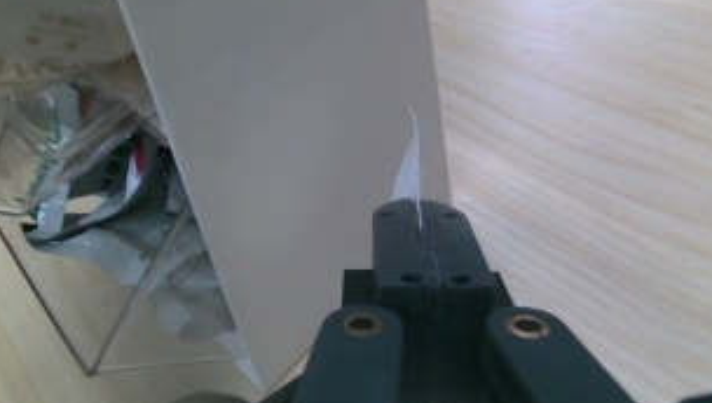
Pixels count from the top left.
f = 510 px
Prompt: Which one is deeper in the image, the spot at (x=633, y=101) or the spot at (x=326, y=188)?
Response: spot at (x=633, y=101)

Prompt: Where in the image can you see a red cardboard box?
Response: not visible

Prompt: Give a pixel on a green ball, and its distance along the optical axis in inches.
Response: not in this picture

